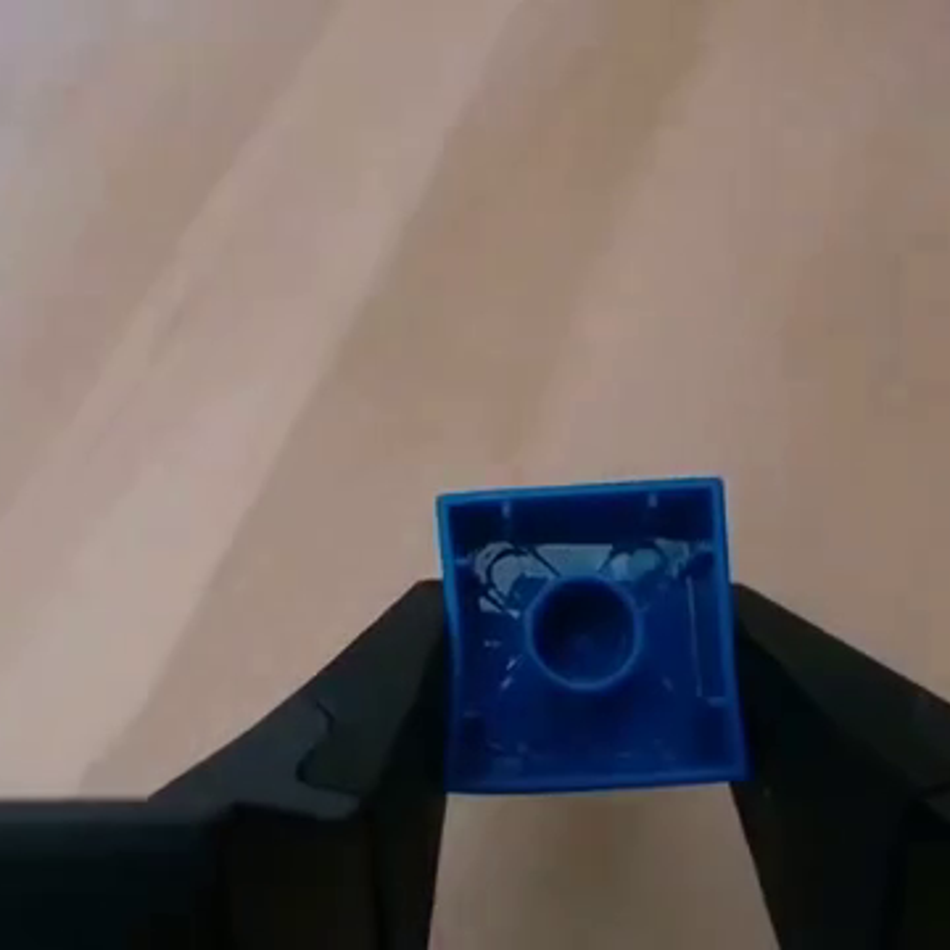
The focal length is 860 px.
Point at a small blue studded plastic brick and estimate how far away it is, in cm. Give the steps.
Position in the image: (587, 584)
Edge pixels: (578, 485), (597, 788)
Span in the image = sqrt((597 - 578)^2 + (788 - 485)^2) = 304 px
Actual span ≈ 3.3 cm
Depth = focal length * actual span / span in the image = 860 * 3.3 / 304 = 9.3 cm
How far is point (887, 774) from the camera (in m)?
0.06
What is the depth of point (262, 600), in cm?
15.9
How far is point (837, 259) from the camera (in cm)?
19.7
